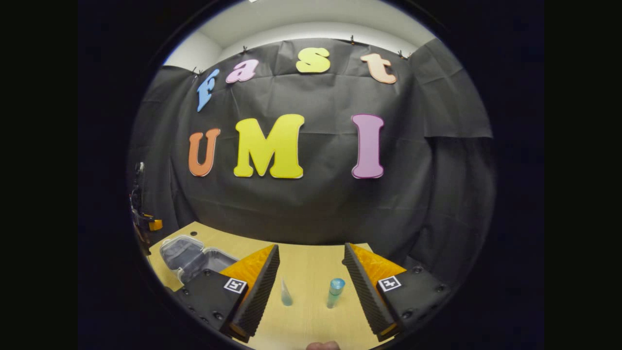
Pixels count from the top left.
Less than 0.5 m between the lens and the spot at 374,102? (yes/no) no
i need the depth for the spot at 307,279 0.503 m
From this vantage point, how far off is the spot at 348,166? 0.657 m
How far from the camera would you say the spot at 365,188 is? 0.687 m
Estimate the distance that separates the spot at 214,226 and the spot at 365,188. 0.863 m
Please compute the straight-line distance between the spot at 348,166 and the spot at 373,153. 0.134 m
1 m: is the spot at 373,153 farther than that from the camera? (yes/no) no
